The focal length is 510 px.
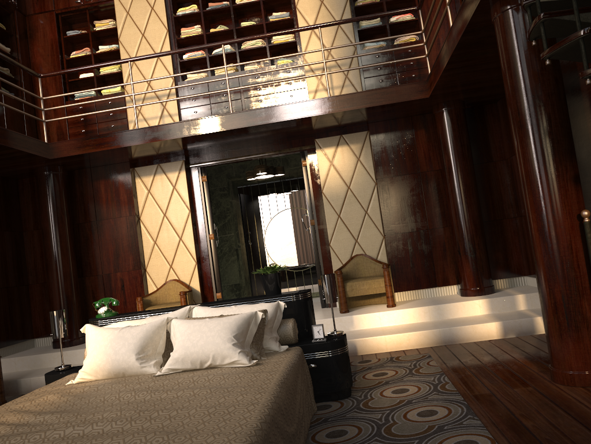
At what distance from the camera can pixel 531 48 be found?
113 inches

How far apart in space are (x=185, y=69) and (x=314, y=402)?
15.2ft

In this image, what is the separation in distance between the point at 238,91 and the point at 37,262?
300 centimetres

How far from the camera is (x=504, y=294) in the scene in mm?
4806

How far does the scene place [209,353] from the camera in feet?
8.63

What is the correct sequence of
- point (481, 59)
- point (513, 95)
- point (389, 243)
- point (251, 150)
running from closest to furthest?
1. point (513, 95)
2. point (481, 59)
3. point (389, 243)
4. point (251, 150)

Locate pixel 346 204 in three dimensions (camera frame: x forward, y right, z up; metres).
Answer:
(5.59, 0.55, 0.19)

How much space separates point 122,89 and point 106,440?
521 centimetres

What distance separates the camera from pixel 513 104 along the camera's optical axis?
2951 millimetres

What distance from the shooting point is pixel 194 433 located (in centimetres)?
167

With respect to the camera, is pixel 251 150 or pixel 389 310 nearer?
pixel 389 310

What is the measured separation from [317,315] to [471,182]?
2.01 m

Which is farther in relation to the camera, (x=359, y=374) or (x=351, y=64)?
(x=351, y=64)

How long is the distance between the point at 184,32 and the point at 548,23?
4.63 meters

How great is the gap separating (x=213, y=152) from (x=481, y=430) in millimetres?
4365

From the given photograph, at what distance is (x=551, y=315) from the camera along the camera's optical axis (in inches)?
112

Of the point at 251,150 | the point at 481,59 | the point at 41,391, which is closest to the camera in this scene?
the point at 41,391

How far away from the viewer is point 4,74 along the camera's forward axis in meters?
5.71

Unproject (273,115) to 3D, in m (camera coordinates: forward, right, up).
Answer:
(4.96, -0.22, 1.03)

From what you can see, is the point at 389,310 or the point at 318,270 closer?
the point at 389,310

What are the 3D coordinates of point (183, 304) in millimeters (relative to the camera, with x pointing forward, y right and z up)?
(5202, -1141, -836)

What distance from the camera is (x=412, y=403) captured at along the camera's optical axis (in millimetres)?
2839

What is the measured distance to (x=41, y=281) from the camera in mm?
5804
